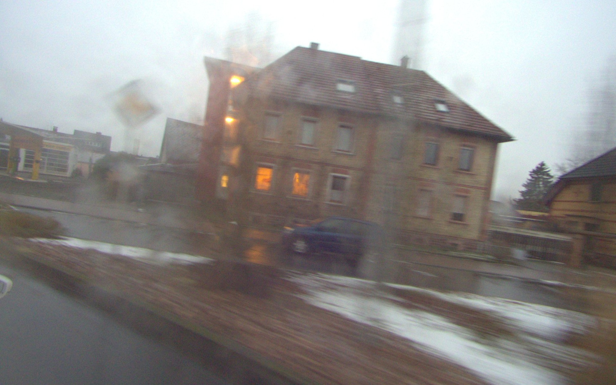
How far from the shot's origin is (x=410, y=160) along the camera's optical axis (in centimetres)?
630

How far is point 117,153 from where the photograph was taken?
2385 cm

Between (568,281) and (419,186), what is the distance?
2.65m

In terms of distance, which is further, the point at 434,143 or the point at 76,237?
the point at 76,237

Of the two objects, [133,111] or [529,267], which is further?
[529,267]

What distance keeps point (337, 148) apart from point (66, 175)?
1481 inches

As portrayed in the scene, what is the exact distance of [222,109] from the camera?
625cm

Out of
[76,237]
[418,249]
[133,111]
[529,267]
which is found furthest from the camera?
[529,267]

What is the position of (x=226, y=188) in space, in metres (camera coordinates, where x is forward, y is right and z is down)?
(5.44, -1.43, -0.22)

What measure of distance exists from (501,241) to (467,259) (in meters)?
2.62

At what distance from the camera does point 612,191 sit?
16.2 feet

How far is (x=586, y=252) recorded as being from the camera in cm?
503

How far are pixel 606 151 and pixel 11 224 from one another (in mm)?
10826

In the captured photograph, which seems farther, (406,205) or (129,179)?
(129,179)

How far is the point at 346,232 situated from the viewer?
274 inches

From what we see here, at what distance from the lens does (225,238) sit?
6325 mm

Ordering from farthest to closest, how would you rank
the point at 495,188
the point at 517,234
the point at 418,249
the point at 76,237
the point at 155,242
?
the point at 517,234, the point at 495,188, the point at 155,242, the point at 76,237, the point at 418,249

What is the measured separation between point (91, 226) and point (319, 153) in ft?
39.6

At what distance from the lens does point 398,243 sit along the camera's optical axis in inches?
215

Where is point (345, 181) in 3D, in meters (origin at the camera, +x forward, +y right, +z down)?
(19.20, 2.18, -1.13)

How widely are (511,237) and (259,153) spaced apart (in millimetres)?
19739

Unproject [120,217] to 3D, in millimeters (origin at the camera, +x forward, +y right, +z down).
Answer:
(12686, -7568, 616)

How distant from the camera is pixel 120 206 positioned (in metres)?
16.1
